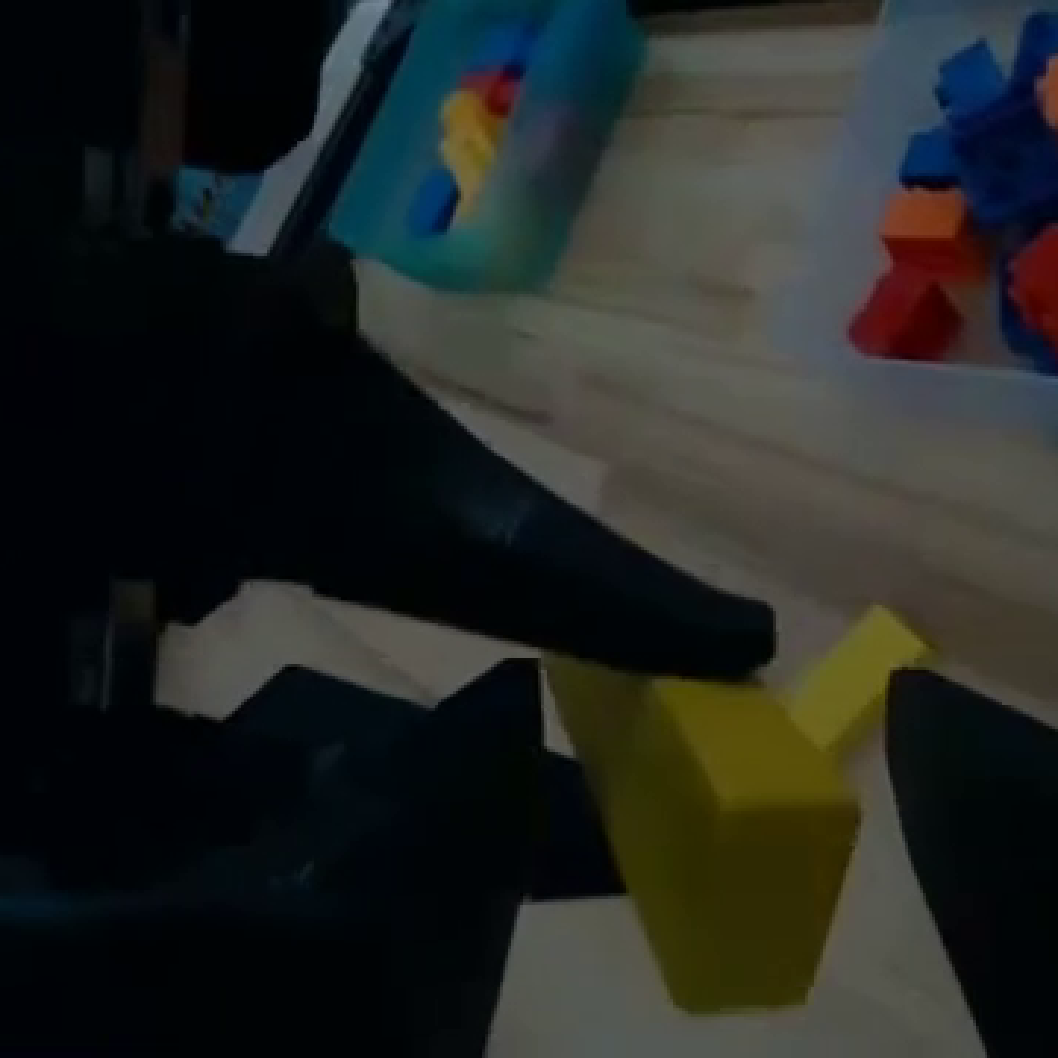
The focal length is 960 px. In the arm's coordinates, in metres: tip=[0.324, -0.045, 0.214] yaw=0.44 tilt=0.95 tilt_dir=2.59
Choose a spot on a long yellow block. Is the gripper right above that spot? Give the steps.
Long yellow block: pixel (712, 818)
Where the gripper would land: (729, 698)
Offset right in the image: about 0.005 m
Offset up in the image: about -0.016 m
Image right, in the arm's axes = (cos(yaw), sin(yaw)) = (cos(0.44), sin(0.44)) = (0.905, 0.426)
Image up, in the arm's axes = (-sin(yaw), cos(yaw)) = (-0.426, 0.905)
Move = offset right * image right + offset up * image up = 0.005 * (0.905, 0.426) + (-0.016) * (-0.426, 0.905) = (0.011, -0.012) m
New position = tip + move = (0.324, -0.045) + (0.011, -0.012) = (0.335, -0.057) m
Distance to move = sqrt(0.011^2 + (-0.012)^2) = 0.016 m
Lined up (within 0.02 m)? 0.016 < 0.02, so yes
